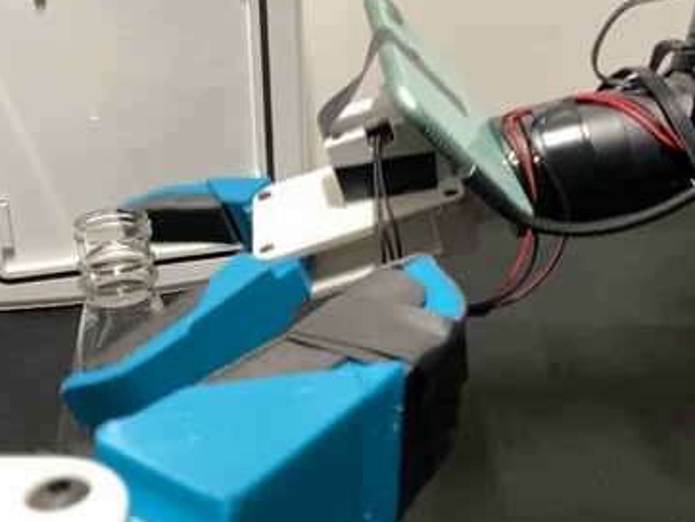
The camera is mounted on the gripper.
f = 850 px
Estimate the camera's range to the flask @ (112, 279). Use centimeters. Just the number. 39.3
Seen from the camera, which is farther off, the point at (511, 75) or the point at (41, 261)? point at (511, 75)
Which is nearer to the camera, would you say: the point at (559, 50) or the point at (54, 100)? point at (54, 100)
